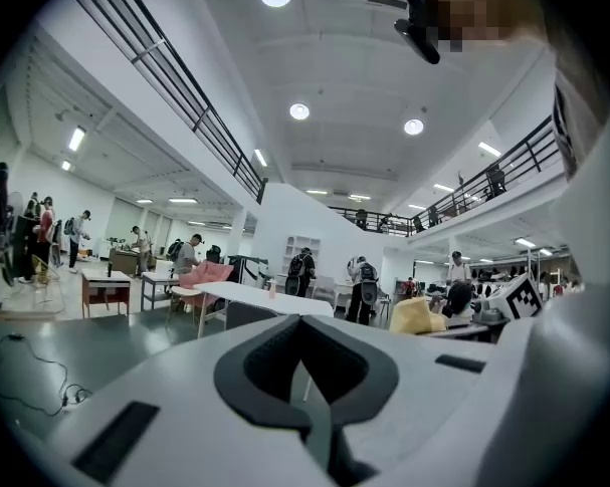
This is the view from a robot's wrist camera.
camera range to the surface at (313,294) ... 376.7 cm
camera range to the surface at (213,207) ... 448.0 cm
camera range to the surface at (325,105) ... 388.4 cm
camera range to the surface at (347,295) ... 374.6 cm
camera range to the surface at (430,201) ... 701.9 cm
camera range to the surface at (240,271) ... 311.7 cm
